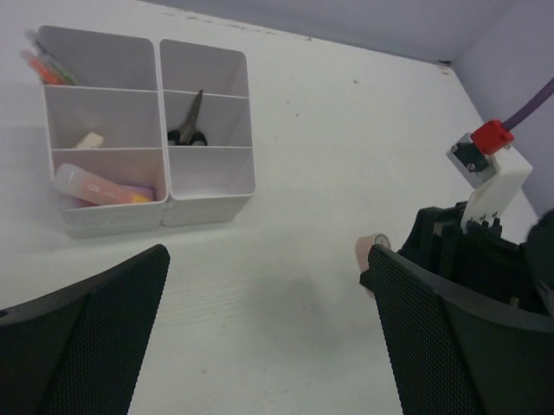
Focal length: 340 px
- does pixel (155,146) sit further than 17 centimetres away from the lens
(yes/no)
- yes
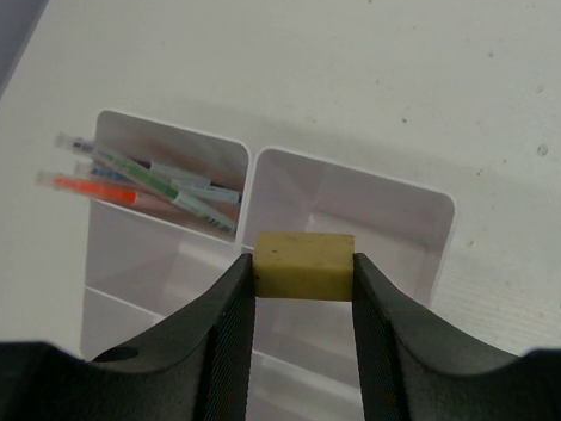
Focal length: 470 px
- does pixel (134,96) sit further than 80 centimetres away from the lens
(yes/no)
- no
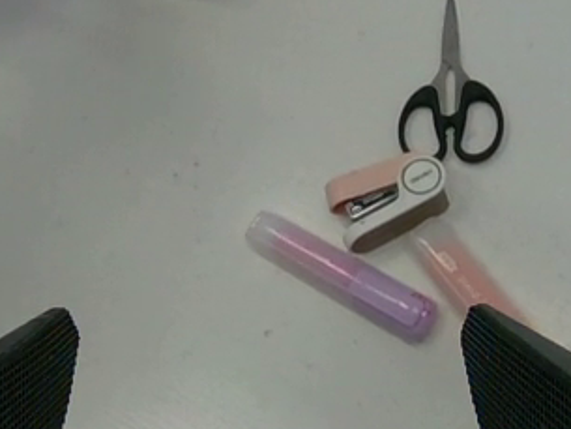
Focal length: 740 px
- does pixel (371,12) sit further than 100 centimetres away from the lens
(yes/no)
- no
